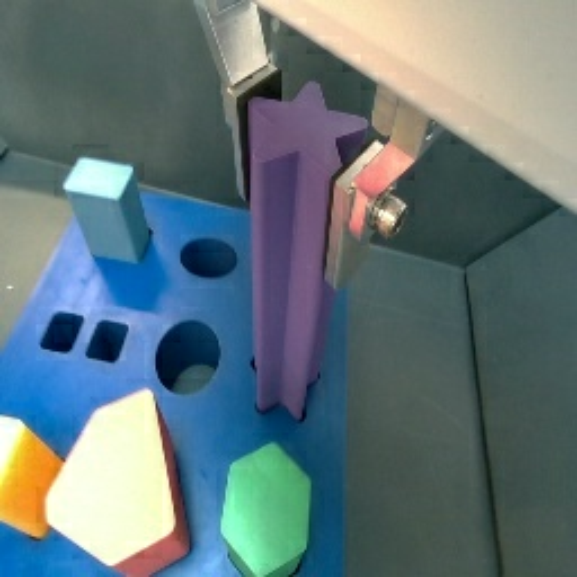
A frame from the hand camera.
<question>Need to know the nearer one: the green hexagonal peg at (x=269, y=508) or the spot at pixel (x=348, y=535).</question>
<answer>the green hexagonal peg at (x=269, y=508)</answer>
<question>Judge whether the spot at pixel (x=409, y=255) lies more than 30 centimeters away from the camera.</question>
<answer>yes</answer>
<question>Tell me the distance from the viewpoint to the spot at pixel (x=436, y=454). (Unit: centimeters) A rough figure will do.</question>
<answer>27 centimeters</answer>
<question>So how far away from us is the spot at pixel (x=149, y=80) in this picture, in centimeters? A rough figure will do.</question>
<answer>33 centimeters</answer>
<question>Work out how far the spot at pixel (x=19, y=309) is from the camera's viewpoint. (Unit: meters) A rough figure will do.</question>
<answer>0.30 meters</answer>
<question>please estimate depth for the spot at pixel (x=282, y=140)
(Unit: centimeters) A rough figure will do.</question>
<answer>12 centimeters</answer>
